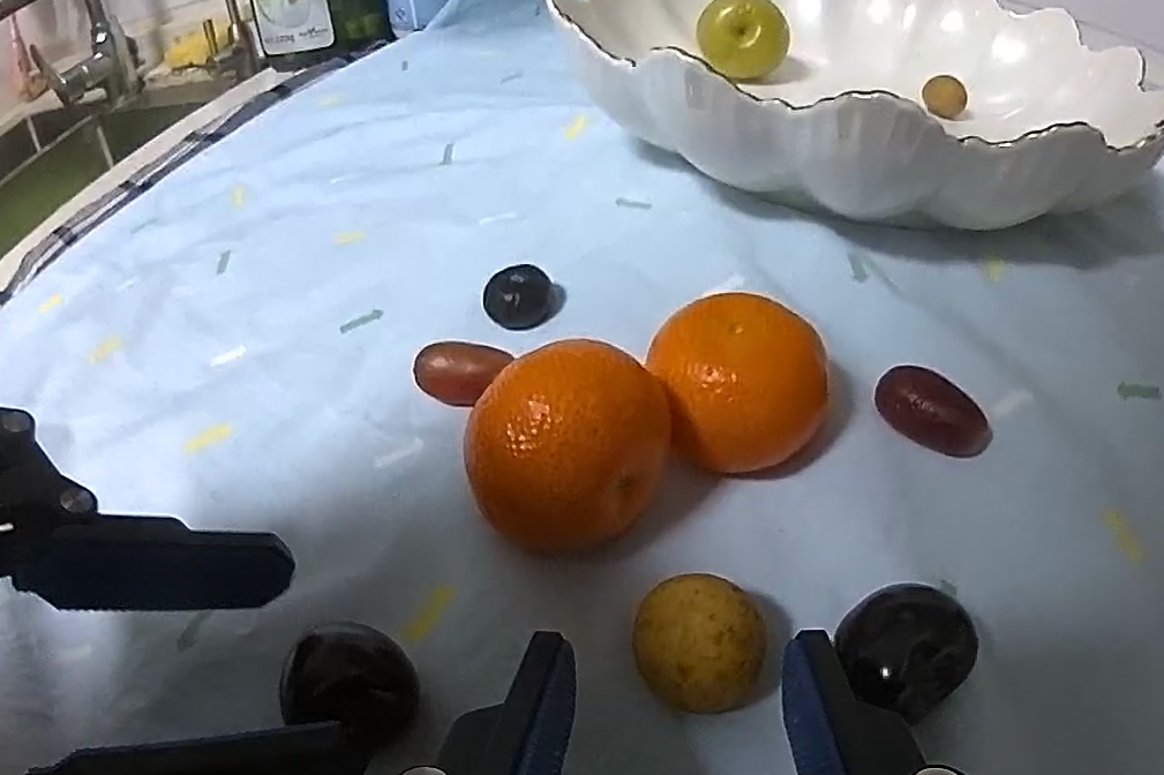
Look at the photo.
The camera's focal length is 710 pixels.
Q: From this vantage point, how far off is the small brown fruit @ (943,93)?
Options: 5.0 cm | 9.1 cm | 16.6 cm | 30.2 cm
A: 30.2 cm
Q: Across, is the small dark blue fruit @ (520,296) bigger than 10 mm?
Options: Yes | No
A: Yes
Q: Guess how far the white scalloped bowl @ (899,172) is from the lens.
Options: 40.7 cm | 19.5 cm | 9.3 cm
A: 19.5 cm
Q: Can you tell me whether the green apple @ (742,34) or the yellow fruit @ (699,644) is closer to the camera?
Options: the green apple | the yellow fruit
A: the yellow fruit
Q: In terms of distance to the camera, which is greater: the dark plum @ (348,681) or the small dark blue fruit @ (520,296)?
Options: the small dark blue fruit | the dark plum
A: the small dark blue fruit
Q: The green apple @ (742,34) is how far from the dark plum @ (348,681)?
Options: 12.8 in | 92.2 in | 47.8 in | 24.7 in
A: 12.8 in
